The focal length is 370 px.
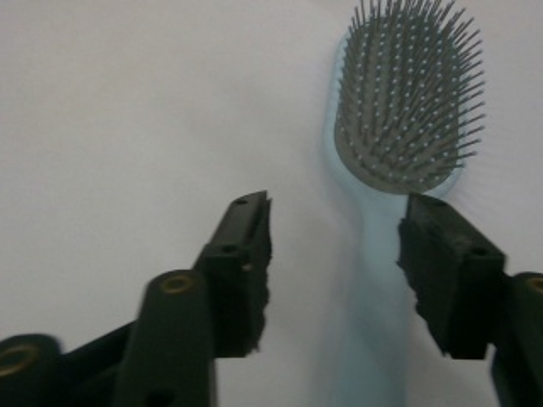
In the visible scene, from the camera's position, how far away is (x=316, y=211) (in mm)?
184

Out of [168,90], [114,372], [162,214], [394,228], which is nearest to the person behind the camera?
[114,372]

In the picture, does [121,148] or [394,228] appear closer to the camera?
[394,228]

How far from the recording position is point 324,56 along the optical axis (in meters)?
0.214

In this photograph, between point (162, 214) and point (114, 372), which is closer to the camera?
point (114, 372)

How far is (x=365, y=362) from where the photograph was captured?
0.465ft

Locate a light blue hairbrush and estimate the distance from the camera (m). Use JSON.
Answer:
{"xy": [408, 102], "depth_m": 0.166}

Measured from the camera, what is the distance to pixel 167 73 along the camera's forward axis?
0.213m

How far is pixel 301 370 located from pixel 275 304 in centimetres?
3.1

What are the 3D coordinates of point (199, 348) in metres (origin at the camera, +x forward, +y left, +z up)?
(0.055, 0.010, -0.021)

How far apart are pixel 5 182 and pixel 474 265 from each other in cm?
21.5

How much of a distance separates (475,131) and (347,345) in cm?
13.4

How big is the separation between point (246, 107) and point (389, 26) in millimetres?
85

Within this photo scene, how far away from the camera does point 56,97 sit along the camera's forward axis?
0.210 metres

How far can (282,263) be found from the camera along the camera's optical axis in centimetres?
17.7

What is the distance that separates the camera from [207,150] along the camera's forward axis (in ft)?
0.647

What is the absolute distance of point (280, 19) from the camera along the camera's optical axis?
0.224 m

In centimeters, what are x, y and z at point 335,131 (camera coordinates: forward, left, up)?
(17.4, -3.1, 3.4)
